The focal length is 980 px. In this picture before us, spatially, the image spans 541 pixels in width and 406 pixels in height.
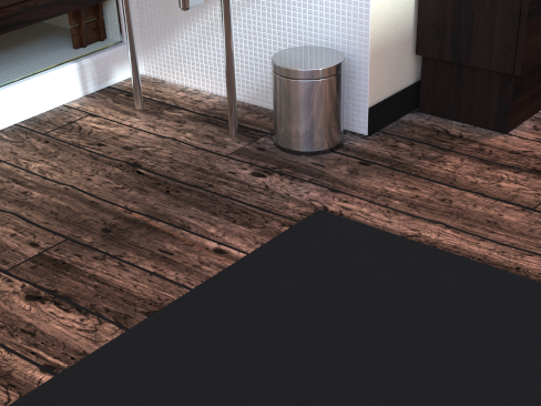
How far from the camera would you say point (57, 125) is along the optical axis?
3.27m

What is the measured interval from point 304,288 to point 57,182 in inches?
82.8

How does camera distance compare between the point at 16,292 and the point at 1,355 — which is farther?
the point at 16,292

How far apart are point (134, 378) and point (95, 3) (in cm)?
284

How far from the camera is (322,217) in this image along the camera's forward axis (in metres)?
1.02

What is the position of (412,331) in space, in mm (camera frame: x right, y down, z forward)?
(122, 110, 837)

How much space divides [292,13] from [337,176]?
0.58 metres

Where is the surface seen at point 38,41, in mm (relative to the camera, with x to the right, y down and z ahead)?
(-778, -539, 3305)

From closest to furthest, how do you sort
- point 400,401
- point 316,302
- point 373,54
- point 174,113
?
point 400,401 → point 316,302 → point 373,54 → point 174,113

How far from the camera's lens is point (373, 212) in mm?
2669

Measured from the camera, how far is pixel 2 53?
3.20 m

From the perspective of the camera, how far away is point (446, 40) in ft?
10.1

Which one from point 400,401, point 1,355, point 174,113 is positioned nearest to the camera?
point 400,401

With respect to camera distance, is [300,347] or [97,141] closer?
[300,347]

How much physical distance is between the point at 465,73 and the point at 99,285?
4.57 feet

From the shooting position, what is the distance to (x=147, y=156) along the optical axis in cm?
303

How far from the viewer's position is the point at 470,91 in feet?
10.2

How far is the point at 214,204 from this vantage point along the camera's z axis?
274cm

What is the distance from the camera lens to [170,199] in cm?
277

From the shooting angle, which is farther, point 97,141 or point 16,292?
point 97,141

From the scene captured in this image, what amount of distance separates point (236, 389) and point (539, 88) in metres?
2.62

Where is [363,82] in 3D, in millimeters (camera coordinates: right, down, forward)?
(284, -369, 3043)

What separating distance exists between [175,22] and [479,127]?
1.11 meters
